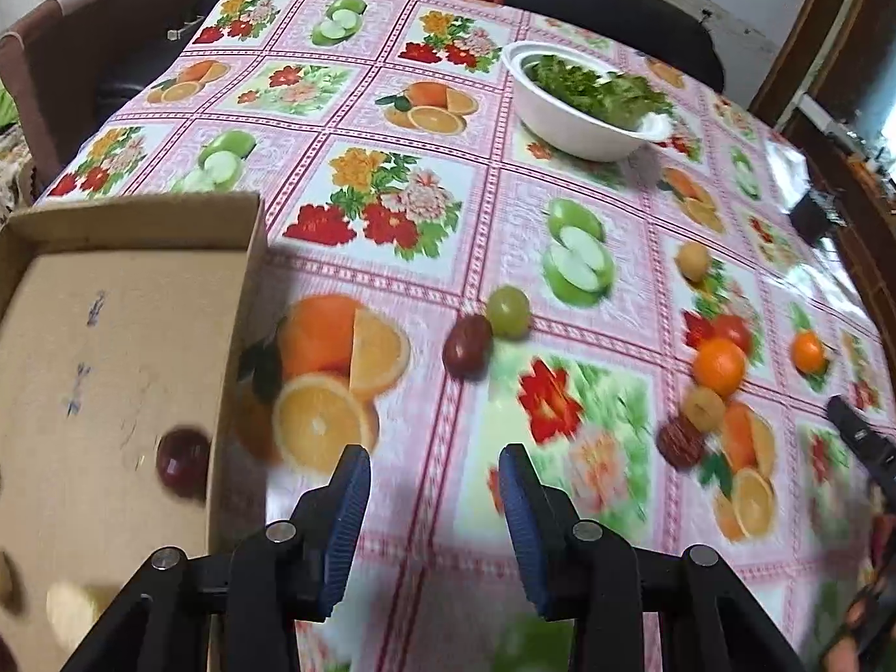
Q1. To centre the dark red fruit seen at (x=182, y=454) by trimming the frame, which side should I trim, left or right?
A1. right

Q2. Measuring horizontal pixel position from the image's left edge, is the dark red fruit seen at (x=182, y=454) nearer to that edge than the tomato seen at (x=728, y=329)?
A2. yes

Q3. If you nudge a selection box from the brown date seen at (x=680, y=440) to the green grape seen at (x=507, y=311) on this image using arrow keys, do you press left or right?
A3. left

